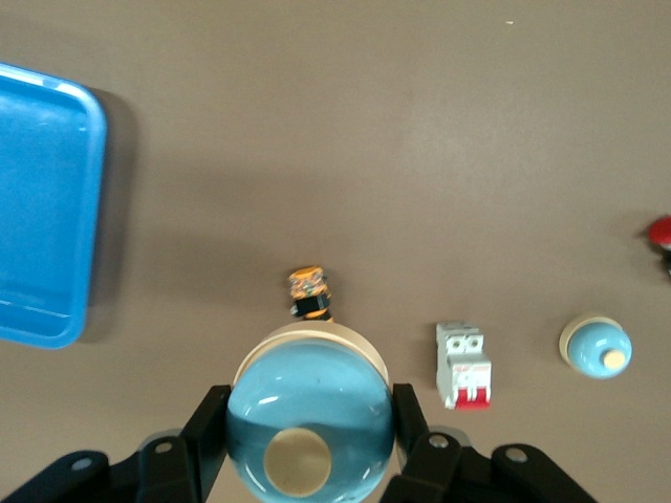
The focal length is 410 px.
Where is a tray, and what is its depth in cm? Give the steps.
Position in the image: (42, 210)
Edge pixels: (53, 78), (53, 347)
Size in pixels = 347 - 78 = 269 px
Physical size ≈ 25.8 cm
Depth = focal length · physical size / size in pixels = 410 · 25.8 / 269 = 39.3 cm
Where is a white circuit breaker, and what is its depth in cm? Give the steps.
Position in the image: (464, 367)
Edge pixels: (462, 323), (464, 408)
Size in pixels = √((464 - 462)² + (408 - 323)²) = 85 px
Physical size ≈ 8.2 cm
Depth = focal length · physical size / size in pixels = 410 · 8.2 / 85 = 39.6 cm
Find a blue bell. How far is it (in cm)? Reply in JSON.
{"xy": [309, 419], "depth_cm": 12.5}
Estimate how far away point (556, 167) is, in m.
0.393
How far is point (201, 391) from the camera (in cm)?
45.2
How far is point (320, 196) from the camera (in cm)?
40.2
